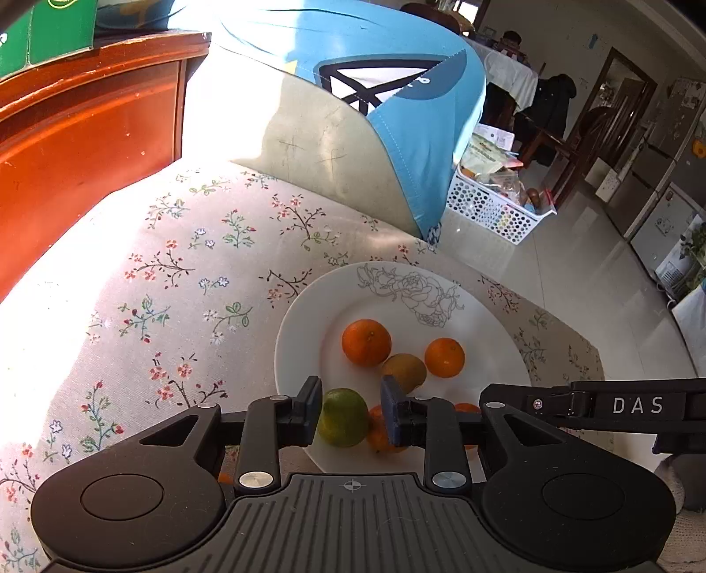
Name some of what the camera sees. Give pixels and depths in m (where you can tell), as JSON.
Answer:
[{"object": "floral tablecloth", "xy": [177, 287], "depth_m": 0.225}, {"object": "small orange", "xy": [380, 430]}, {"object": "white plate", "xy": [486, 335], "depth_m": 0.268}, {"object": "green citrus", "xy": [343, 417], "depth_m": 0.163}]

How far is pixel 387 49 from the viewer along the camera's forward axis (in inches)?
8.80

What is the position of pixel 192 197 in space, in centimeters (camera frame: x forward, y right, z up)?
(29.1, -16.3, 10.8)

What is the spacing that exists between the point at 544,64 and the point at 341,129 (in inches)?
177.76

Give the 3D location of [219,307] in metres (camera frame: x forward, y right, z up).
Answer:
(0.225, -0.097, -0.002)

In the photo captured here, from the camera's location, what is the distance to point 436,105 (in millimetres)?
245

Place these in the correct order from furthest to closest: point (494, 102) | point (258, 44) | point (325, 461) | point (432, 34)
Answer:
point (494, 102) > point (258, 44) > point (432, 34) > point (325, 461)

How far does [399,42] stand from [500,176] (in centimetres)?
95.1

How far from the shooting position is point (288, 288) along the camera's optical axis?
0.253 m

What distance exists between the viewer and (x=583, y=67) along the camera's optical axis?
2555 mm

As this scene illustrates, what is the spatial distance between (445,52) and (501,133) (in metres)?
1.205

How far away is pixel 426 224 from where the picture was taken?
0.340m

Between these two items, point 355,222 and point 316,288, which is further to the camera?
point 355,222

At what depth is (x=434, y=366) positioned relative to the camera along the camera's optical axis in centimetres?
22.3

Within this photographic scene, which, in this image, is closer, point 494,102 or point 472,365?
point 472,365

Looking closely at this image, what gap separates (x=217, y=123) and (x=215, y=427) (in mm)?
356

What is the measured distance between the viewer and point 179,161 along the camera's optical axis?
0.323m

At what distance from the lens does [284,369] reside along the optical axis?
194mm
